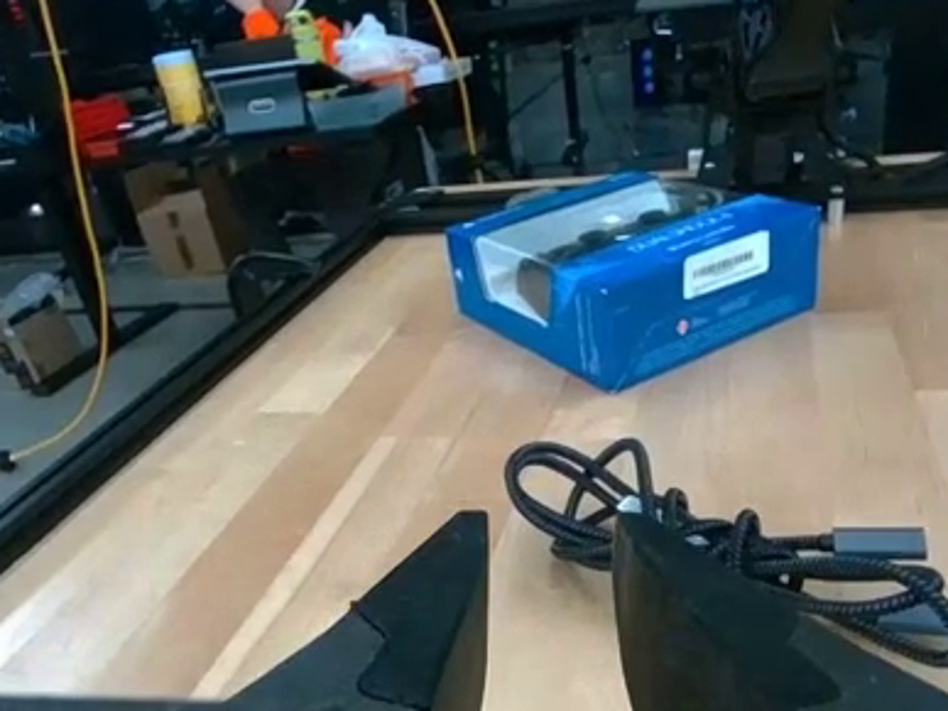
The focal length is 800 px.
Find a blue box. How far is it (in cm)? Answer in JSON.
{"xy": [625, 273], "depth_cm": 44.2}
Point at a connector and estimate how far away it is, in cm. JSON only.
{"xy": [887, 543], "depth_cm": 25.6}
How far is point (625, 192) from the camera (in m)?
0.592
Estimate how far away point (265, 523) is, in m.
0.401
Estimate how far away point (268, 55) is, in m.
2.070
